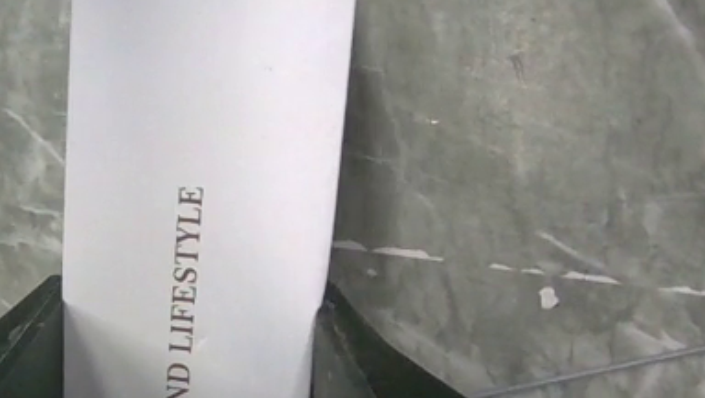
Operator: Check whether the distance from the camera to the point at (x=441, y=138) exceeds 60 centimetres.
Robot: no
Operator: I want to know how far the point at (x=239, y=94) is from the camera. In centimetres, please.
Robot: Looks like 11.6 centimetres.
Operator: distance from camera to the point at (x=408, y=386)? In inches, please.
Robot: 3.7 inches from the camera.
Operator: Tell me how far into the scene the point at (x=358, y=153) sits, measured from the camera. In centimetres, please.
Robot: Maybe 30.0 centimetres.
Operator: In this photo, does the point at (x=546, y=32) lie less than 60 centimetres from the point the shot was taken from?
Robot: yes
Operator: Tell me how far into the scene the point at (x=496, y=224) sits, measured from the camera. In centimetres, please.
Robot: I'd estimate 29.3 centimetres.
